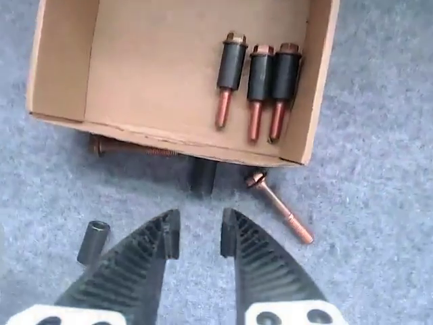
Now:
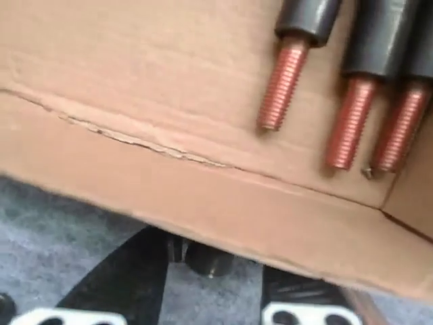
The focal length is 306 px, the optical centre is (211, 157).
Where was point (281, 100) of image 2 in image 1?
[223, 114]
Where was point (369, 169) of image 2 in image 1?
[269, 139]
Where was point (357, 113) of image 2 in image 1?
[256, 115]
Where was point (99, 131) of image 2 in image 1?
[146, 136]
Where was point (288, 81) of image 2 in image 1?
[225, 106]
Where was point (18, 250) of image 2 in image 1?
[110, 199]
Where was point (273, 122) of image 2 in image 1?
[221, 123]
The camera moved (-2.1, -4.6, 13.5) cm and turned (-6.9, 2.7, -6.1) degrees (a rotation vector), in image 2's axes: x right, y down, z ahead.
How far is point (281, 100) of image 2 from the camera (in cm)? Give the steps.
In image 1: (223, 114)
Lens distortion: small
With the camera's turn undone = (223, 114) rotated by (6.9, -2.7, 6.1) degrees = (215, 77)
Parallax in x = 215 - 281 = -66 px
Pixels from centre = 215 - 211 = 4 px
Depth = (focal length × move right - pixels from centre × move ahead) / parallax = (306 × (-2.1) - 4 × 13.5) / (-66) = (-642.6 - 54) / (-66) = -696.6 / (-66) = 10.6 cm
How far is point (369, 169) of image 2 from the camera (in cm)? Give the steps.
In image 1: (269, 139)
Lens distortion: small
With the camera's turn undone = (269, 139) rotated by (6.9, -2.7, 6.1) degrees = (258, 108)
Parallax in x = 258 - 369 = -111 px
Pixels from centre = 258 - 211 = 47 px
Depth = (focal length × move right - pixels from centre × move ahead) / parallax = (306 × (-2.1) - 47 × 13.5) / (-111) = (-642.6 - 634.5) / (-111) = -1277.1 / (-111) = 11.5 cm
